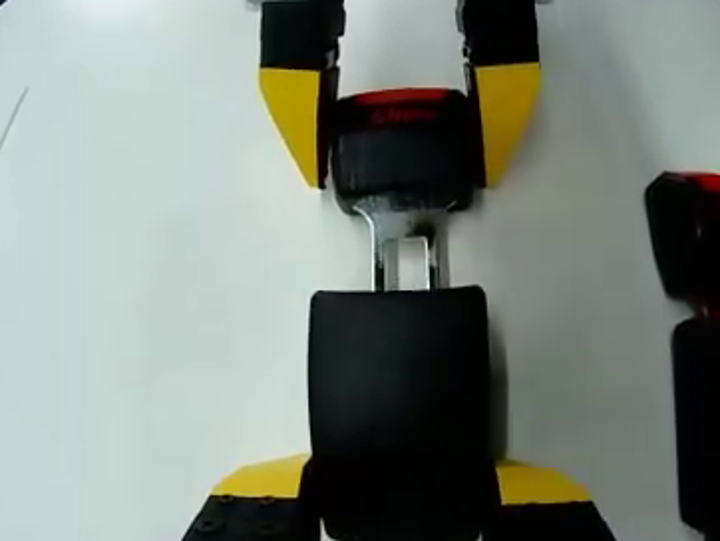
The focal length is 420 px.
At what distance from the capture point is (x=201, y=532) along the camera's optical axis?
0.218 feet

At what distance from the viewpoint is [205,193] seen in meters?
0.171

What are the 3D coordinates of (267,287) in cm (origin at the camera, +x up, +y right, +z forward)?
(-0.6, -3.4, 15.2)

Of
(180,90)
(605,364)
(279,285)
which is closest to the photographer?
(605,364)

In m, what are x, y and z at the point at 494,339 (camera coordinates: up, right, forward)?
(-0.023, 0.044, 0.132)

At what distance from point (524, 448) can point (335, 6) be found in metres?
0.152

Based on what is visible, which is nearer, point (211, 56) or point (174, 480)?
point (174, 480)

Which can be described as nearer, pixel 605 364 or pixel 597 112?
pixel 605 364

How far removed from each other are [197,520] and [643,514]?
13.6cm

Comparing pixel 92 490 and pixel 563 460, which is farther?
pixel 92 490

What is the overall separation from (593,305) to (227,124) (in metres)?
0.172

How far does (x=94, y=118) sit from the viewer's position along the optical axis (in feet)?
0.685

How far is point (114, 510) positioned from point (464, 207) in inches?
7.34

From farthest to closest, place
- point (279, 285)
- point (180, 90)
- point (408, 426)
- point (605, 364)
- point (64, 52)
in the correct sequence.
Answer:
point (64, 52)
point (180, 90)
point (279, 285)
point (605, 364)
point (408, 426)

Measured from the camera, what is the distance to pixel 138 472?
0.138 metres

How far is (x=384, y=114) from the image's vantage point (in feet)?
0.438

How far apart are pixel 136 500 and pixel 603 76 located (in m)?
0.274

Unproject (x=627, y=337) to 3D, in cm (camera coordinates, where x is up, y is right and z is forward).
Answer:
(-2.4, 9.1, 12.3)

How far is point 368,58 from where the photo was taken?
18.1 cm

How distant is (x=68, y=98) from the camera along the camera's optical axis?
225 mm

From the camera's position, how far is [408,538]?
3.79 inches

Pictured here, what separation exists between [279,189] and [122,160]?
0.099 m

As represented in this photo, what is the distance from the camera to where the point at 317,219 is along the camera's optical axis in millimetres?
157
